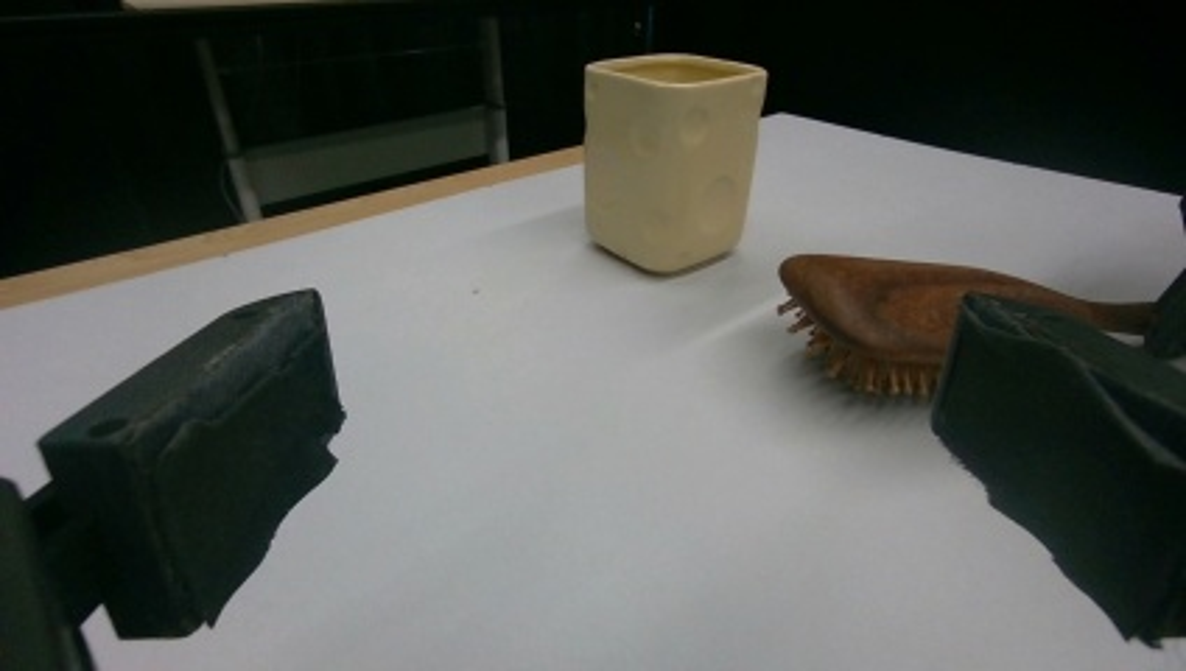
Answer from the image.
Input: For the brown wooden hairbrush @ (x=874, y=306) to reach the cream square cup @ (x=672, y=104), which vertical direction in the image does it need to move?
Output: Up
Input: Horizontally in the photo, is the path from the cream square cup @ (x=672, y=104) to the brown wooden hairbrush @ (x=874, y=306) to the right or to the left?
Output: Right
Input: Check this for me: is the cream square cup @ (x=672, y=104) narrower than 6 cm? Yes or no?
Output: No
